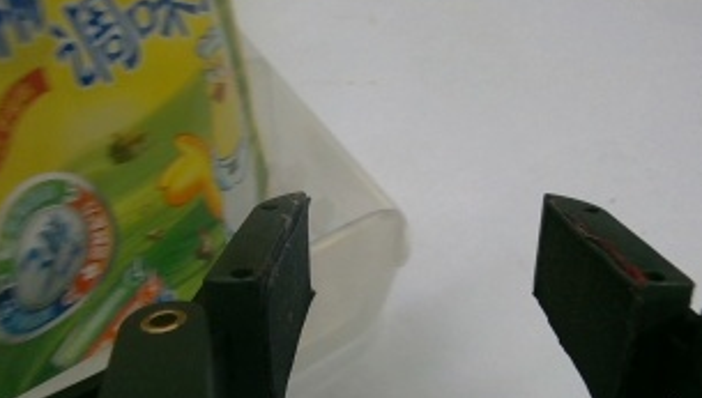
1. Can you tell how far the surface at x=49, y=240 is from the camera, in inches?
approx. 5.1 inches
2. How far would I have to move to get from the surface at x=422, y=21 to the surface at x=49, y=240 in a straight line, in inches?
approx. 11.5 inches
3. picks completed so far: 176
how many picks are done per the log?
176 picks
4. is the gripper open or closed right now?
Open
5. How far do you reckon the surface at x=528, y=199 is from the pouch at x=63, y=148, in inches?
approx. 8.2 inches
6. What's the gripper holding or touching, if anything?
It isn't holding anything; the gap between the fingers is empty.
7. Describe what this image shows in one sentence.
Two dark gripper fingers over a white surface, with a translucent plastic container and a colourful yellow-green package with Chinese characters on the left.
8. If I'm looking through this camera, how far away is the pouch at x=63, y=148, in inches?
approx. 5.0 inches
